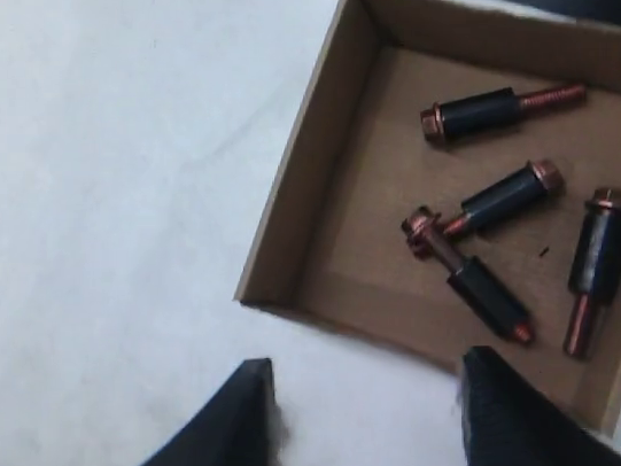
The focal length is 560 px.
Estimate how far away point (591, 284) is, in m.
0.23
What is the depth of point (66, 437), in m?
0.28
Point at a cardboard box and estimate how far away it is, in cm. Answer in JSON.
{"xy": [331, 264], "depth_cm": 26.7}
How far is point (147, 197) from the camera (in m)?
0.29
